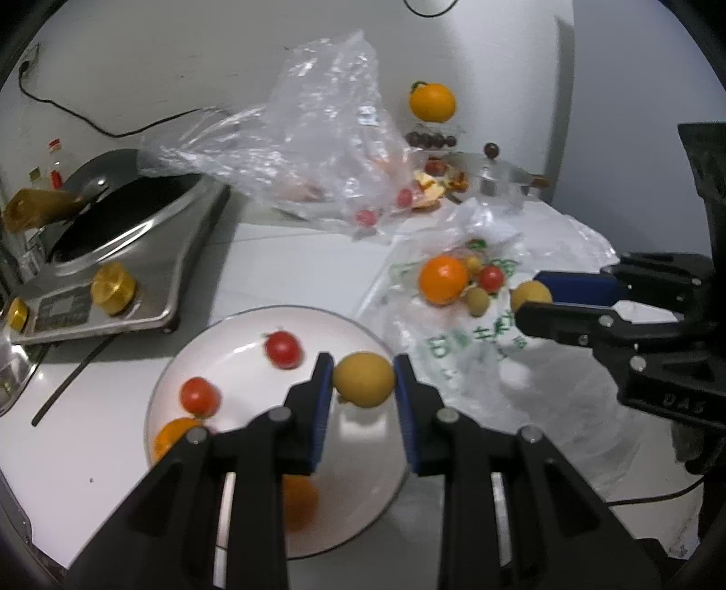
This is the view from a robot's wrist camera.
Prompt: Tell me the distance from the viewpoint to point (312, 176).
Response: 32.3 cm

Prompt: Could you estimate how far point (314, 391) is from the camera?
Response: 9.2 cm

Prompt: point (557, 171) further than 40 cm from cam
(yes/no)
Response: yes

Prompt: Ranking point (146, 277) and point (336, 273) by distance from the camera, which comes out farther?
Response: point (336, 273)

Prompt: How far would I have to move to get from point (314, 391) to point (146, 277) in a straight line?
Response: 18.3 cm

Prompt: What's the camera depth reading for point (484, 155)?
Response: 41.0 cm

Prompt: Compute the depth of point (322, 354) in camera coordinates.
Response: 11.6 cm

